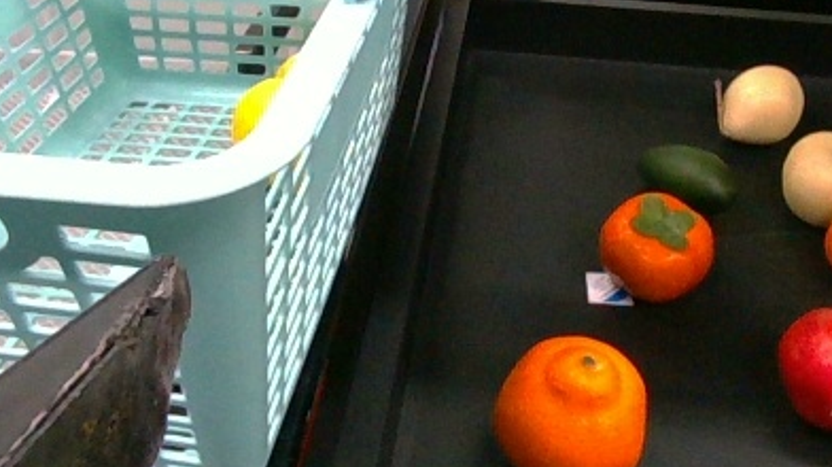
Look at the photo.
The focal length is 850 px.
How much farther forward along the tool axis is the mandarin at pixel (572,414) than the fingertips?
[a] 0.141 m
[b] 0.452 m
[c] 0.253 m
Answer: c
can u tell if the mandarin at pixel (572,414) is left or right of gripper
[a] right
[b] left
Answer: a
